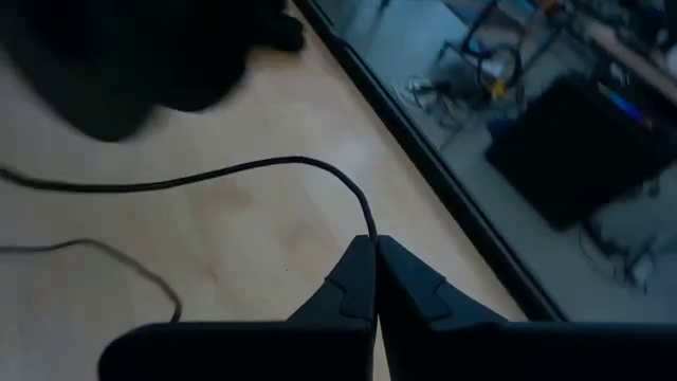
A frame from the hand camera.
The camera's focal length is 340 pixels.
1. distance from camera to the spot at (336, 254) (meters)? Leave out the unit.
0.245
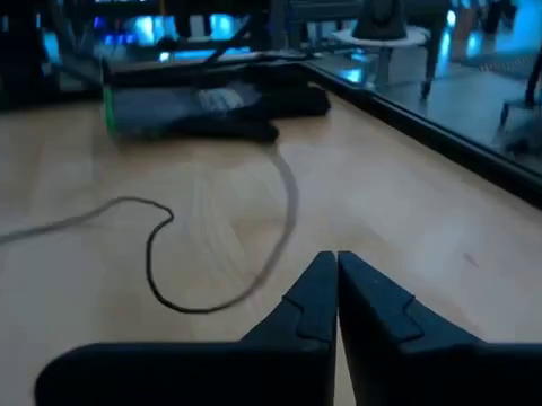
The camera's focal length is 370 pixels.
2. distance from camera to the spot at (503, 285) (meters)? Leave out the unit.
0.203
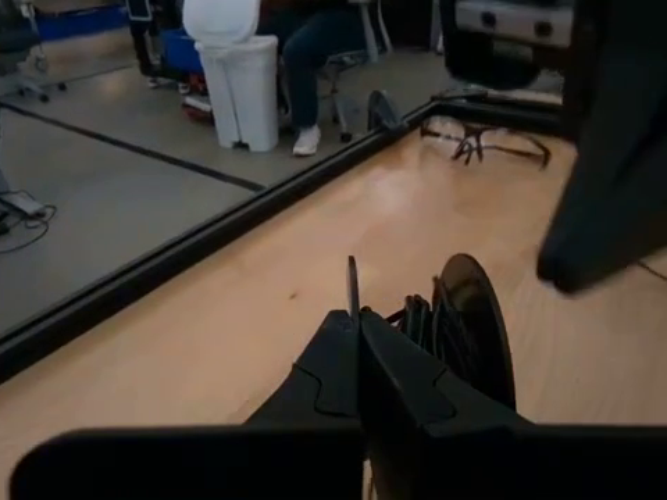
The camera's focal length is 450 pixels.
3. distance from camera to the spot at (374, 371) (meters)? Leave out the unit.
0.084
